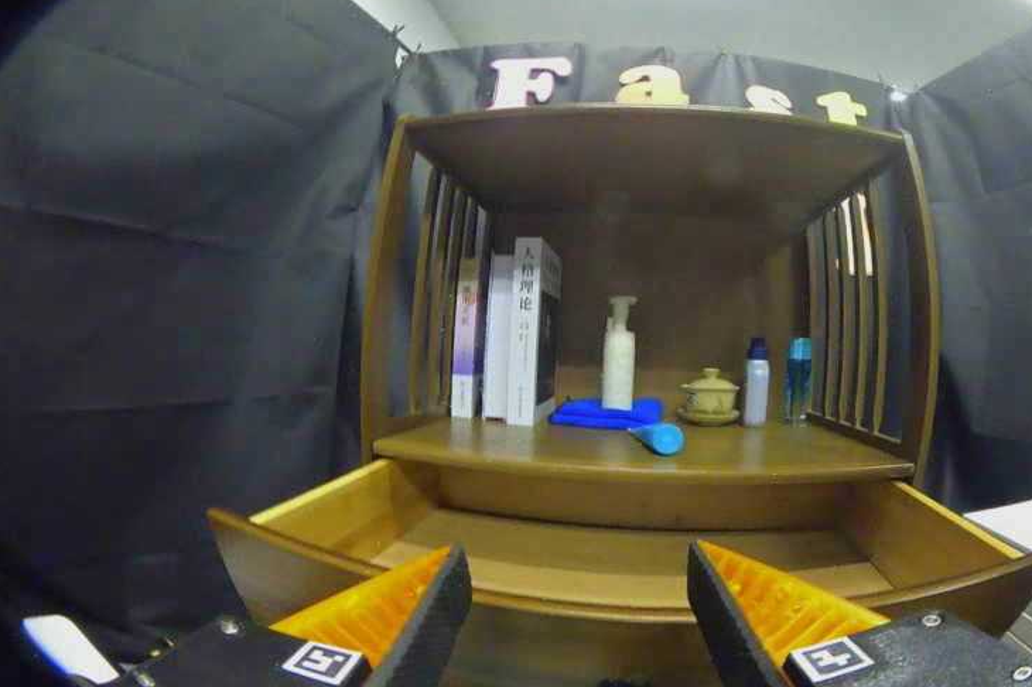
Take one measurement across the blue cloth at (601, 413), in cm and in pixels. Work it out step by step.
Actual size ≈ 14.1 cm
Opposite edges: (553, 415), (662, 412)
Apparent size = √((662 − 553)² + (415 − 412)²) = 109 px
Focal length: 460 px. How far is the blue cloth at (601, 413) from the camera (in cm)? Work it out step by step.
Distance = focal length × actual size ÷ apparent size = 460 × 14.1 ÷ 109 = 59.5 cm
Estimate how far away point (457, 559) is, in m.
0.136
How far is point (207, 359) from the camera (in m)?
0.733
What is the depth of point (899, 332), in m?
1.019
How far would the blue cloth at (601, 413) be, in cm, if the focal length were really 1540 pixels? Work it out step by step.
Distance = focal length × actual size ÷ apparent size = 1540 × 14.1 ÷ 109 = 199.2 cm
